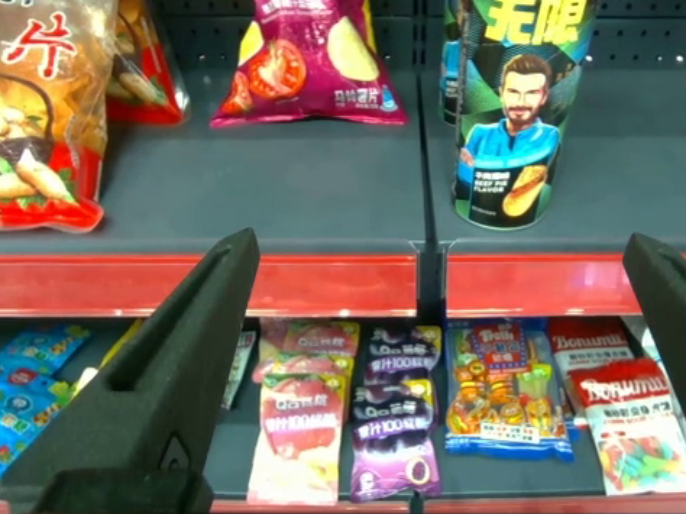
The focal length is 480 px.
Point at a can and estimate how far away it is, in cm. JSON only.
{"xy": [523, 35], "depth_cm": 22.5}
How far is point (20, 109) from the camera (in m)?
0.302
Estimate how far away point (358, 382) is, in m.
0.675
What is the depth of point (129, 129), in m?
0.408
